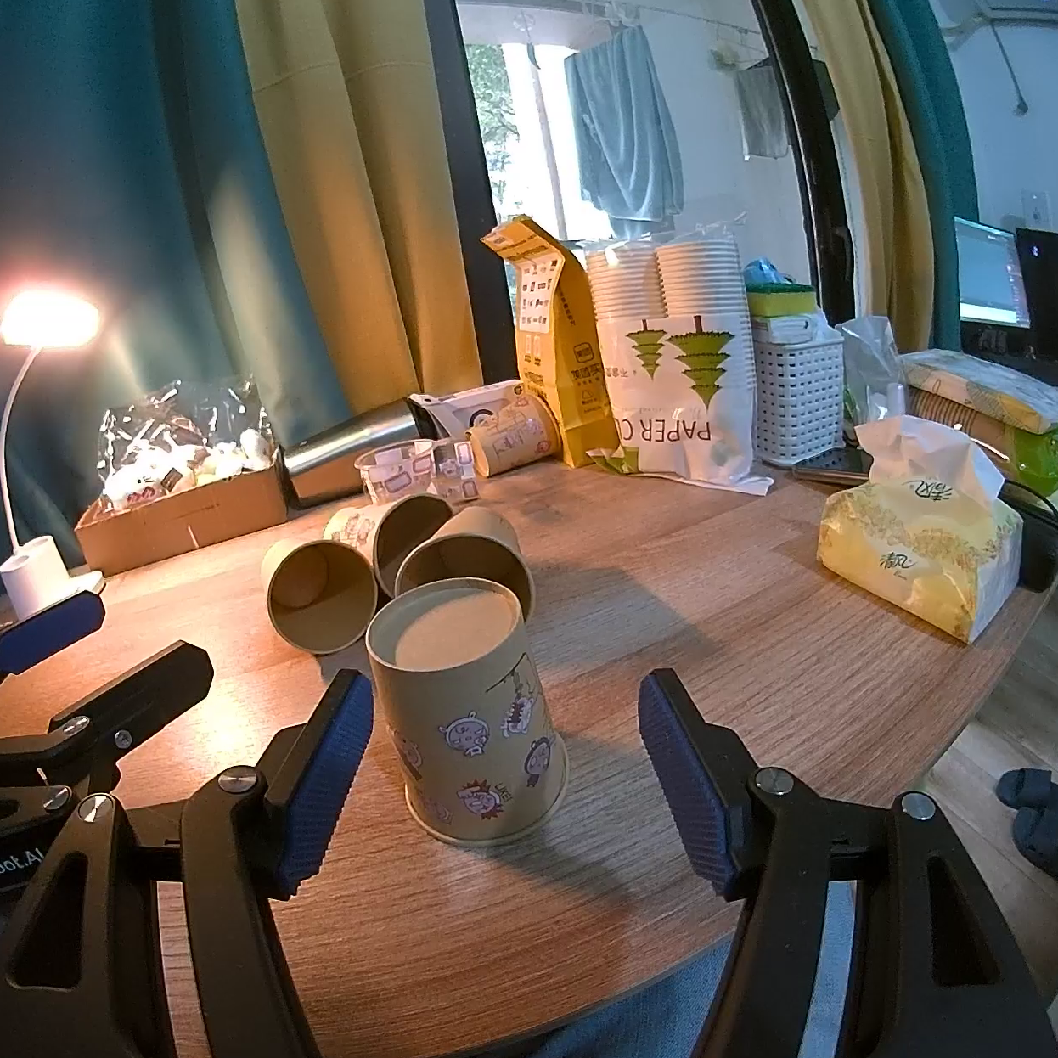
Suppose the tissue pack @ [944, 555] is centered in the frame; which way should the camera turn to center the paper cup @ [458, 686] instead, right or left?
left

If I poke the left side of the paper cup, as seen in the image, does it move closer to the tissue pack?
yes

